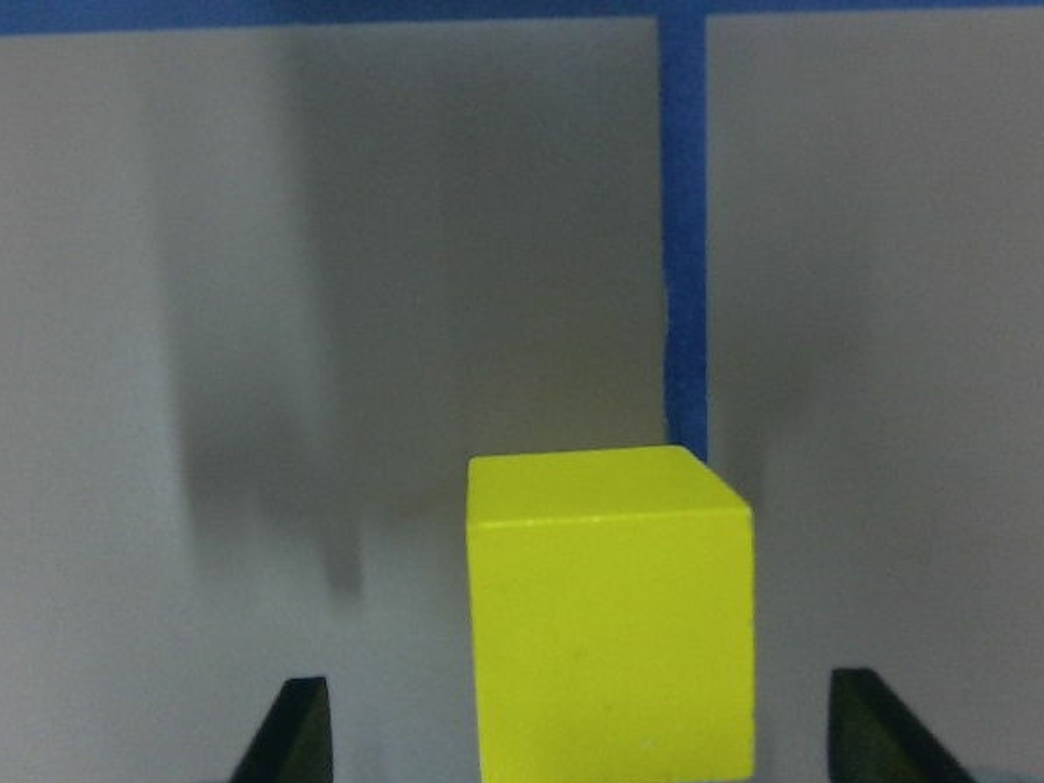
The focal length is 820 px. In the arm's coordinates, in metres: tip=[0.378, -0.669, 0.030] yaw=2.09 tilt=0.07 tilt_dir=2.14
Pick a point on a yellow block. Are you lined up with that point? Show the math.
Yellow block: at (614, 625)
Going straight down, the gripper lands at: (574, 691)
Gap right in the image: about 0.006 m
Gap up in the image: about 0.020 m
Image right, in the arm's axes = (cos(yaw), sin(yaw)) = (cos(2.09), sin(2.09)) = (-0.496, 0.868)
Image up, in the arm's axes = (-sin(yaw), cos(yaw)) = (-0.868, -0.496)
Move = gap right * image right + gap up * image up = 0.006 * (-0.496, 0.868) + 0.020 * (-0.868, -0.496) = (-0.020, -0.005) m
Goal = tip + move = (0.378, -0.669) + (-0.020, -0.005) = (0.358, -0.674) m
Distance to move = sqrt((-0.020)^2 + (-0.005)^2) = 0.021 m
Lined up (within 0.02 m)? 0.021 >= 0.02, so no
